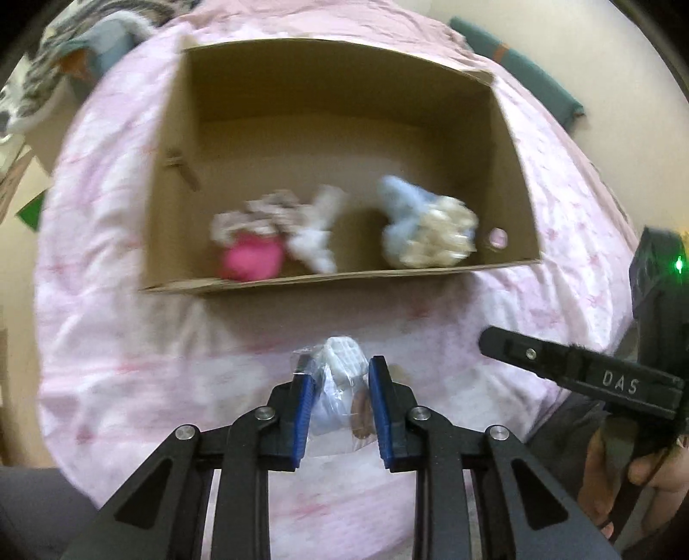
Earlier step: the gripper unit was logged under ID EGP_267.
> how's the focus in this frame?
Soft, a bit blurry
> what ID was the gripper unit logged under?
The gripper unit was logged under EGP_267.
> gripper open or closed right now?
It's partly open, with a gap between the two fingertips.
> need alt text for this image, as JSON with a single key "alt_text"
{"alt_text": "Wrist-camera view of a gripper in front of a cardboard box with small soft items inside, on a pink and white patterned sheet"}
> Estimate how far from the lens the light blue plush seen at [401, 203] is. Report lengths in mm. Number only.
192
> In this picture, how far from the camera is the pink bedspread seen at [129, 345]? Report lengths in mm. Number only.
163
